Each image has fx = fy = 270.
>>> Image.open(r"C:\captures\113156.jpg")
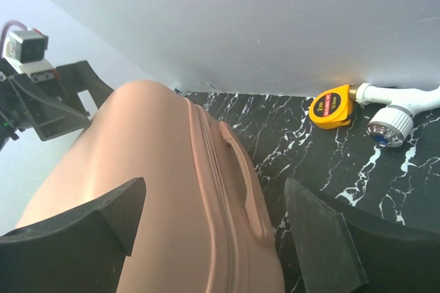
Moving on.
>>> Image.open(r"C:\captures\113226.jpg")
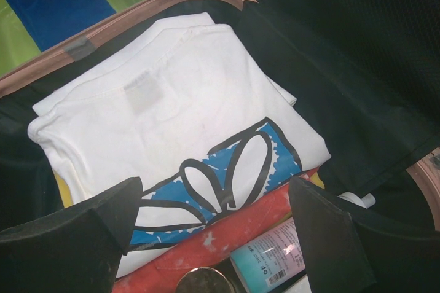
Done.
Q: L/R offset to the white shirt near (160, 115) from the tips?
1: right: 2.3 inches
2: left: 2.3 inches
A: 2
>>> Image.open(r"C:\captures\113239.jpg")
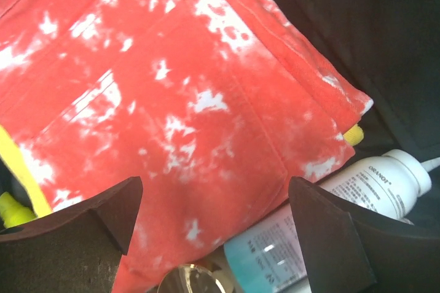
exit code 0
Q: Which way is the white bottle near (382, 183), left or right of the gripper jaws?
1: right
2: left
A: 1
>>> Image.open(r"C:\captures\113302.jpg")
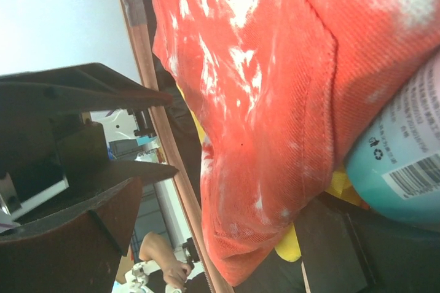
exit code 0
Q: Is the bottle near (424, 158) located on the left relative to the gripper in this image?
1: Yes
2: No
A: 2
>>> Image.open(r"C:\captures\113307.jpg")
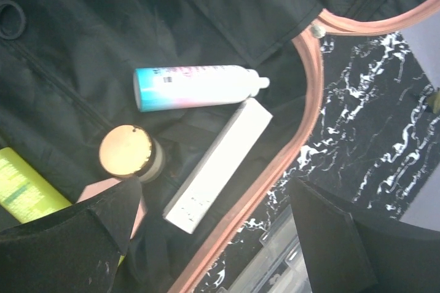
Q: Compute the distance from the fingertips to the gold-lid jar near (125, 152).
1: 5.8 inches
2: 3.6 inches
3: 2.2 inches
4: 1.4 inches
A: 1
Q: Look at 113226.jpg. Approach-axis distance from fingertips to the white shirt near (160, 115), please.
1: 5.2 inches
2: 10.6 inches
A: 1
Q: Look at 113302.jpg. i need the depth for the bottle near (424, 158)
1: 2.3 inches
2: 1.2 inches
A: 1
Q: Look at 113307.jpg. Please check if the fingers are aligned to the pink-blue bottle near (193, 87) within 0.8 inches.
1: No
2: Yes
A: 1
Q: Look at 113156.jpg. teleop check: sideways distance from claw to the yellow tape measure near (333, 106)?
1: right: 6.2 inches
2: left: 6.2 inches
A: 1
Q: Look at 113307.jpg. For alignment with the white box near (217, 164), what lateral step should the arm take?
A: Right: 0.1 inches.
